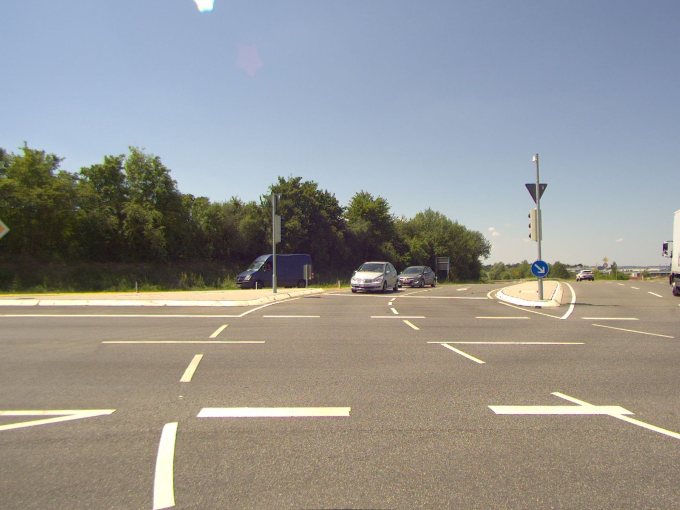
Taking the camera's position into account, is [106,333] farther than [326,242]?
No

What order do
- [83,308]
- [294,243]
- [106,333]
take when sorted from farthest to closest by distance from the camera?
[294,243] → [83,308] → [106,333]

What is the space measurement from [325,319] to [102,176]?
93.2 ft

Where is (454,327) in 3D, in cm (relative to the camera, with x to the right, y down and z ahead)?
(252, 154, 910)

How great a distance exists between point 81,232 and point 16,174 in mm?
5055

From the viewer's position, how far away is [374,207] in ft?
164

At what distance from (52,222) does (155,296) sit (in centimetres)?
2081

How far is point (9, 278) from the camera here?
26.5m

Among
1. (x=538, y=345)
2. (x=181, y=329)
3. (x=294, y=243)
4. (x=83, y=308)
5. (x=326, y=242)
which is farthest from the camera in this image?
(x=326, y=242)

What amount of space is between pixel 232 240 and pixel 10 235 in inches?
591

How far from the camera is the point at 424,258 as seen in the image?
67403mm

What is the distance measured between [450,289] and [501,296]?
4.86m

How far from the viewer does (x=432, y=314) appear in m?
11.2

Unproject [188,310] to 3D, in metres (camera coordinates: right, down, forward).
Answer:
(-4.22, 1.47, 11.74)

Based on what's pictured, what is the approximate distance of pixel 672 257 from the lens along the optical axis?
18.9 m

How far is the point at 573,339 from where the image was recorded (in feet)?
25.9

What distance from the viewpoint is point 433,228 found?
68.2 m

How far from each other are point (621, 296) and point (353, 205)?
36.1 m

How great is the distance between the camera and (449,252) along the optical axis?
6924 centimetres

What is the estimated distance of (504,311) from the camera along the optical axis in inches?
473

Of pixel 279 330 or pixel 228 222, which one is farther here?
pixel 228 222

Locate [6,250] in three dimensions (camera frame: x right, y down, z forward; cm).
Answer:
(-2194, -25, 2812)
